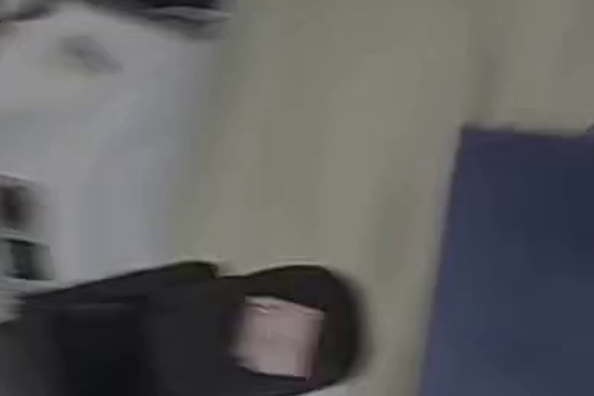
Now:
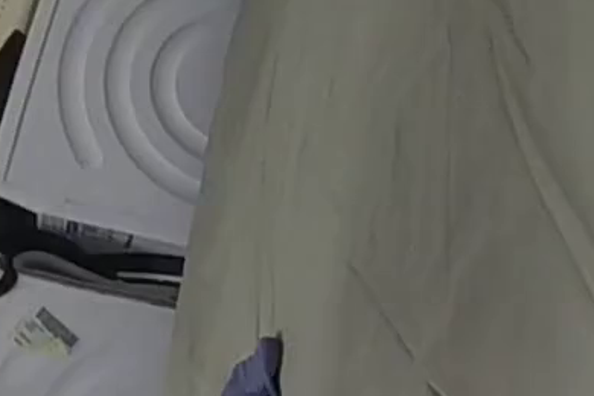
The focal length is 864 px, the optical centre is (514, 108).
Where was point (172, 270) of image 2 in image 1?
[212, 8]
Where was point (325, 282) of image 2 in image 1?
out of view
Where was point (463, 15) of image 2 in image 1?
out of view
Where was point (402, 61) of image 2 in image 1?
out of view
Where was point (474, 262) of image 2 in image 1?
out of view
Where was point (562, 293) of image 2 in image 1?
out of view
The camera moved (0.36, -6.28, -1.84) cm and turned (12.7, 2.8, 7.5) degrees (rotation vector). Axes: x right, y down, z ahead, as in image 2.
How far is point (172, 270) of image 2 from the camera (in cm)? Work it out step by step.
Match in image 1: (212, 8)
Lens distortion: too large to triangulate
Depth by eye ~ 134.0 cm
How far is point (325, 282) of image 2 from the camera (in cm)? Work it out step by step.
Match in image 1: out of view, so can't triangulate
Depth by eye ~ 53.7 cm
